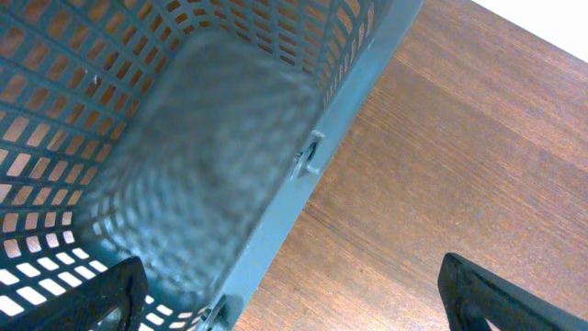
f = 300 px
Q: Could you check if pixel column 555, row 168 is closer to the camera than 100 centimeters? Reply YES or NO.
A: YES
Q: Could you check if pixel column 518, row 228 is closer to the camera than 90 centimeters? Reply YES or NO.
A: YES
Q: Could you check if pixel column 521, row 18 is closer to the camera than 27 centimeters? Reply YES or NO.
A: NO
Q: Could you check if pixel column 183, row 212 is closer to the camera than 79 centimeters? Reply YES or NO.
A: YES
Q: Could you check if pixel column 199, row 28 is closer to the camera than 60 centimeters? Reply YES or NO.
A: YES
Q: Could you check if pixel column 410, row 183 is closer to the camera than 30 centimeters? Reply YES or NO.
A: NO
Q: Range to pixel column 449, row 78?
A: 45.2 centimeters
